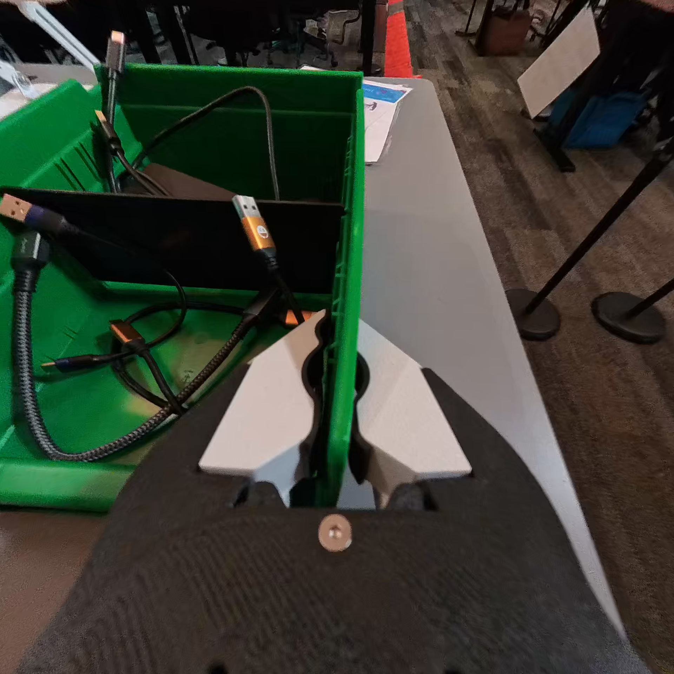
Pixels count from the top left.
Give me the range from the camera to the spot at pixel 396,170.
33.6 centimeters
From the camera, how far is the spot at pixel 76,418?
17.2 centimeters
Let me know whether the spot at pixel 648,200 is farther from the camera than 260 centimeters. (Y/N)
N
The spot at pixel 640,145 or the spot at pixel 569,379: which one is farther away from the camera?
The spot at pixel 640,145
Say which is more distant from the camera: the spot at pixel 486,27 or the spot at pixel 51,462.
The spot at pixel 486,27
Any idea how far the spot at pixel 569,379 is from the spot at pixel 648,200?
142.9 centimeters
